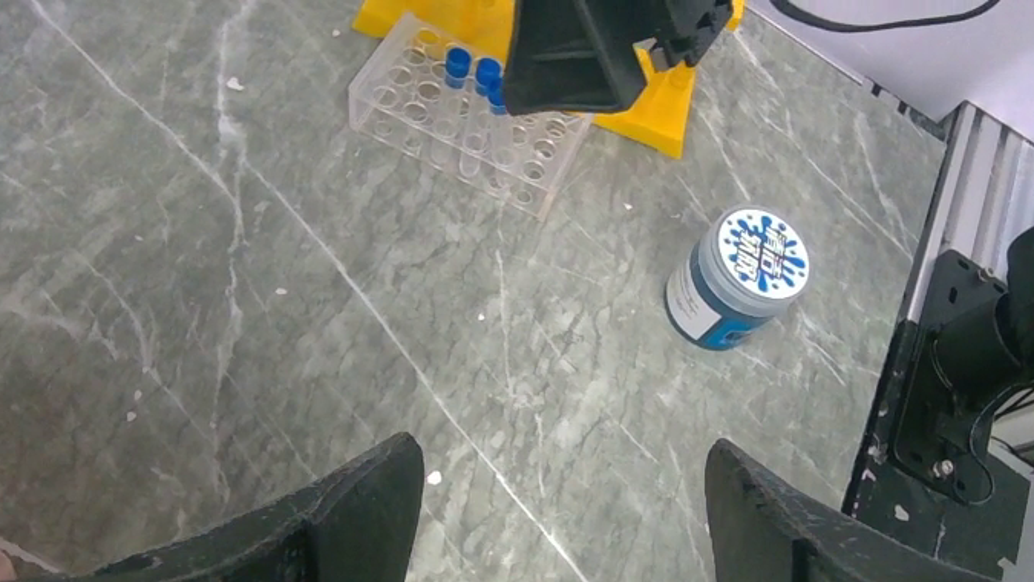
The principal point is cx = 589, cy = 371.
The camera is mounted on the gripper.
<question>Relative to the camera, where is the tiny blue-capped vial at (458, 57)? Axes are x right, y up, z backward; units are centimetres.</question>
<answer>(-6.8, 16.2, -34.0)</answer>
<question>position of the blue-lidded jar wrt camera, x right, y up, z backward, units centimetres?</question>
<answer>(8.1, 4.9, -36.3)</answer>
